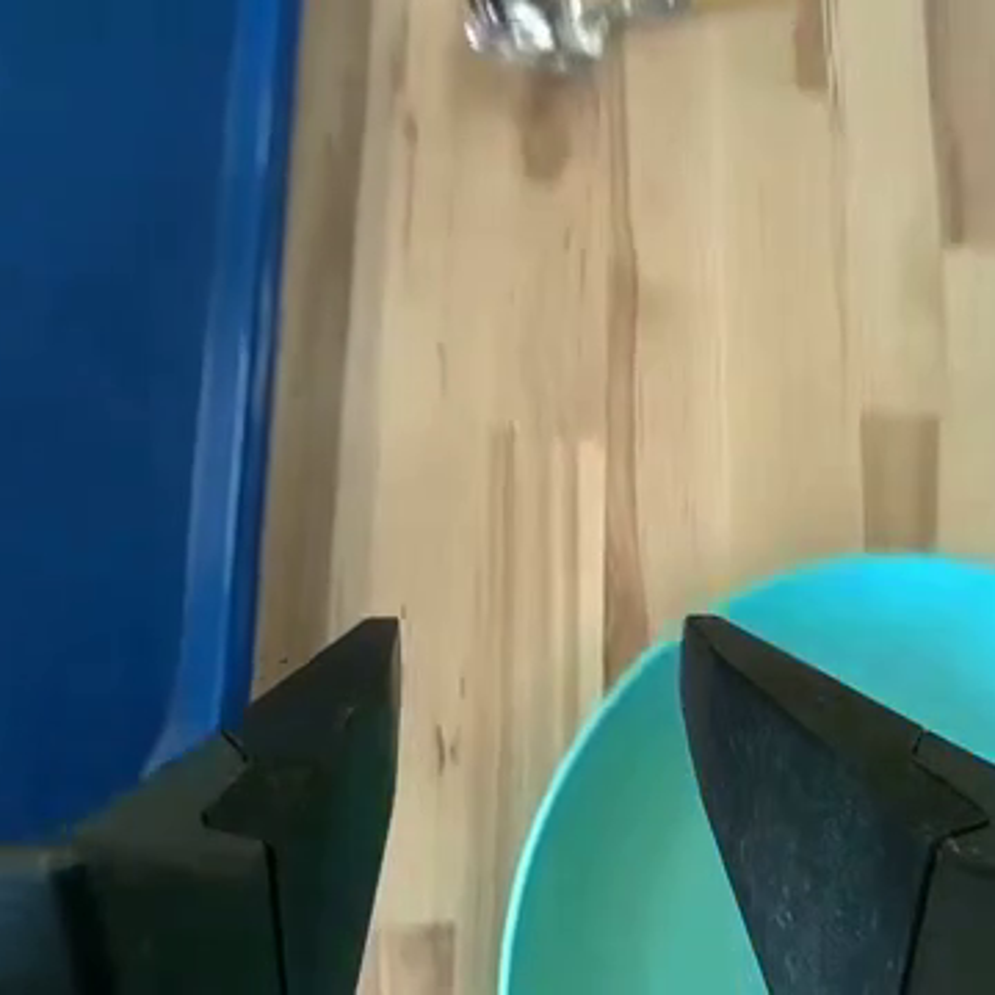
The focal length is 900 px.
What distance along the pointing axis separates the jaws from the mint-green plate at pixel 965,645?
Approximately 0.160 metres.
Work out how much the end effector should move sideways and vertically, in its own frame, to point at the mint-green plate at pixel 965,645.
It's 0.150 metres right and 0.086 metres down.
